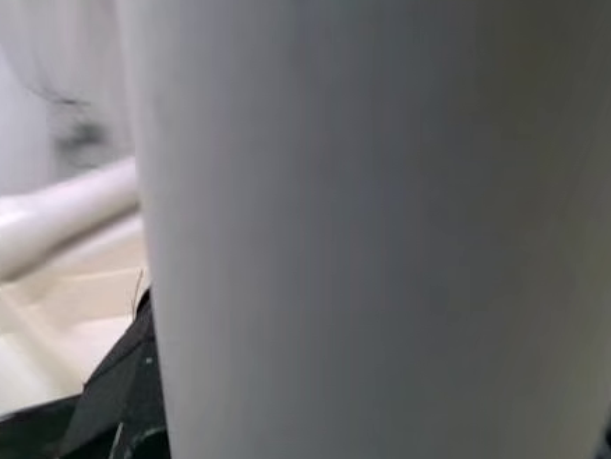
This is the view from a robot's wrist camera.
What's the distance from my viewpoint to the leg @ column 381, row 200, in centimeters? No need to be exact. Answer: 5 centimeters
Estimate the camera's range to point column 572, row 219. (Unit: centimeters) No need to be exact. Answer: 5 centimeters
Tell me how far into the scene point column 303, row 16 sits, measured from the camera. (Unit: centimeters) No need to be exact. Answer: 4 centimeters
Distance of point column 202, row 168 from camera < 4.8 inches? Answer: yes
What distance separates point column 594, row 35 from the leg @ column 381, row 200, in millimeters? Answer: 20 millimeters
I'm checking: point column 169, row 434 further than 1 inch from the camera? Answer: yes
